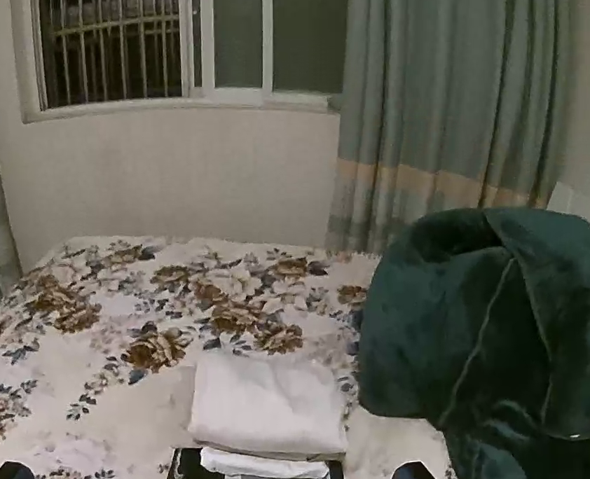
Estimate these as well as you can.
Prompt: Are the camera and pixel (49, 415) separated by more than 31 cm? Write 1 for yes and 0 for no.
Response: 1

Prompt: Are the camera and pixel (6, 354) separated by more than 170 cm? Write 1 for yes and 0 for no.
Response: 0

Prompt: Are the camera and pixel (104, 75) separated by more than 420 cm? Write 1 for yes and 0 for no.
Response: 0

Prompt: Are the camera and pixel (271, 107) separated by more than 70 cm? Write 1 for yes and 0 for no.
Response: 1

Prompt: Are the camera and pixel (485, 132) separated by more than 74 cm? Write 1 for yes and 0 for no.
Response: 1

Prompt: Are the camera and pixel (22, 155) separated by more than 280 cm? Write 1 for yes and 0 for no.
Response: 0

